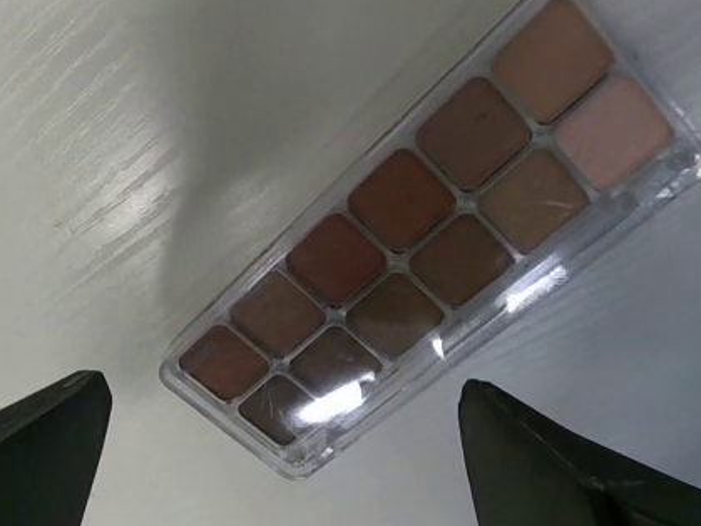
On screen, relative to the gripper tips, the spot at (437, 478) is lower.
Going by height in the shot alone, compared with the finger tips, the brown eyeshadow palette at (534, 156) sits higher.
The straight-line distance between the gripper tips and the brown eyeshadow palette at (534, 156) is 7.6 centimeters.
